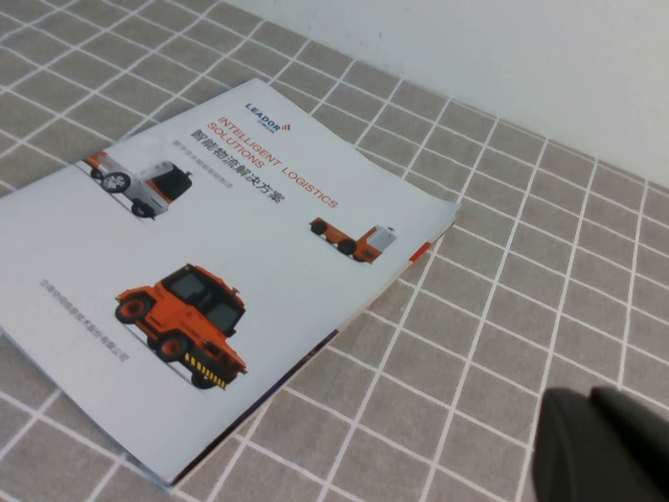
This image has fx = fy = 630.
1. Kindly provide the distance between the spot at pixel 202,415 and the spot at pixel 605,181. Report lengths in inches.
16.3
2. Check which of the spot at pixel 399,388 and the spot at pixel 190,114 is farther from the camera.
spot at pixel 190,114
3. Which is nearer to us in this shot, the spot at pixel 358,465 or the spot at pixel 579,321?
spot at pixel 358,465
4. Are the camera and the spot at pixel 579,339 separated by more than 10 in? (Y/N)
Y
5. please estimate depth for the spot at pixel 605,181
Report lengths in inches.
22.2
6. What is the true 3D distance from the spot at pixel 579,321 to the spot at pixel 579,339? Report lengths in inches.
0.6
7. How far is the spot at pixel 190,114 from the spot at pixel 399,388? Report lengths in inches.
10.6
